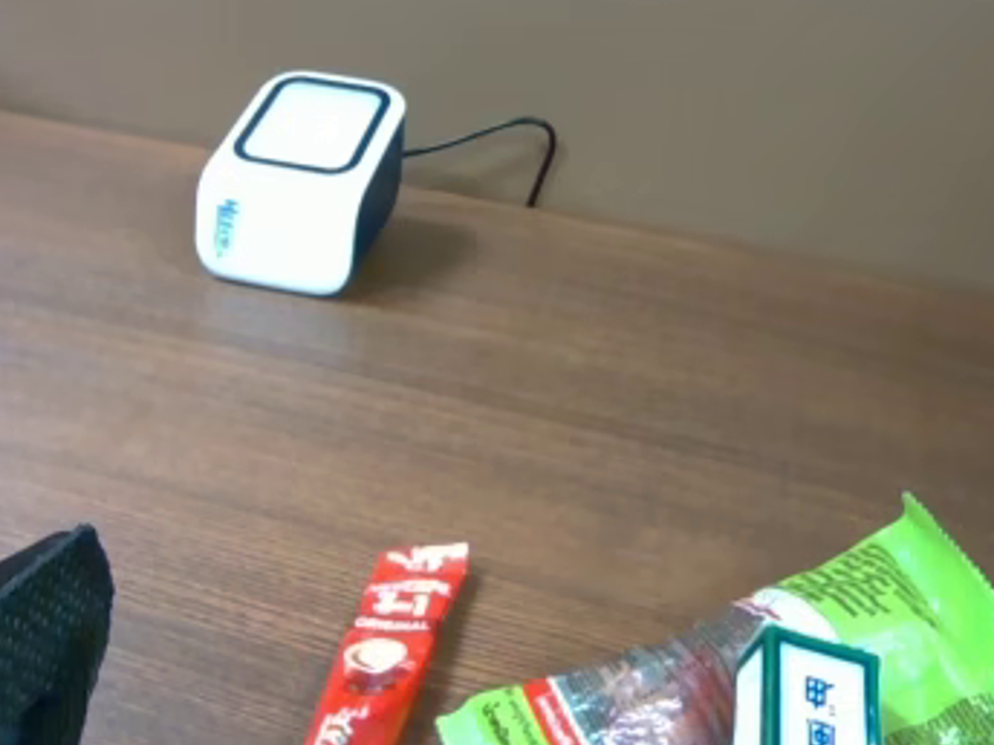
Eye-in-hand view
Question: Relative to where the hand is now, is the red stick packet at (417, 576) left or right?
Answer: Left, as far as I can tell.

Question: How far to the side of the end effector does the green packet at (900, 599) lie? Answer in cm.
Answer: My estimate is 10.4 cm right.

Question: distance from camera to the green packet at (900, 599)? Answer in cm.
Answer: It's roughly 28.9 cm from the lens.

